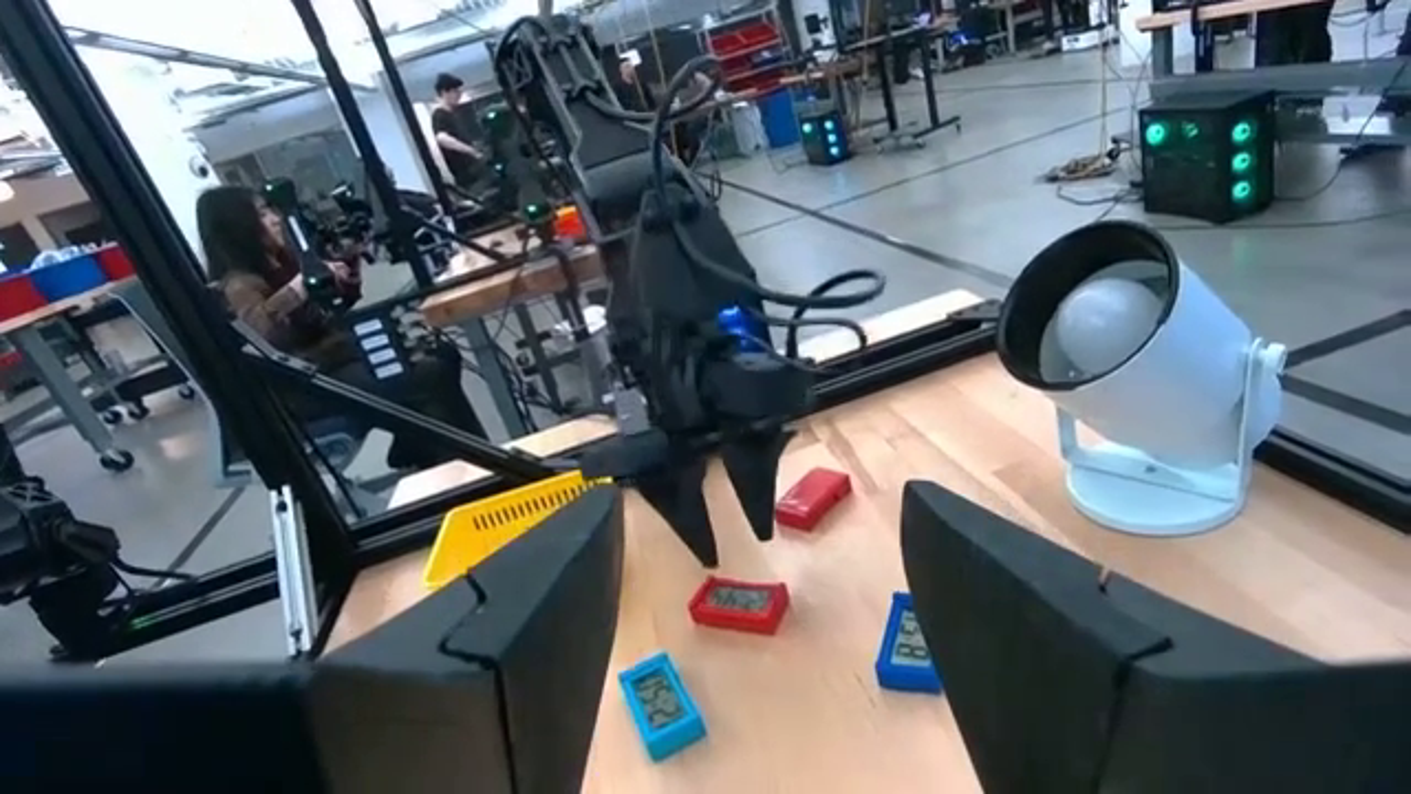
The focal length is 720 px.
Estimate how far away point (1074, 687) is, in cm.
6.5
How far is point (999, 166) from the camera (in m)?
4.74
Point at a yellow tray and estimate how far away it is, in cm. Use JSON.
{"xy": [488, 521], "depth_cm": 64.1}
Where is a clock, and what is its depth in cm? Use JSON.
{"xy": [669, 720], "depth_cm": 41.3}
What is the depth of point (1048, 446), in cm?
56.9
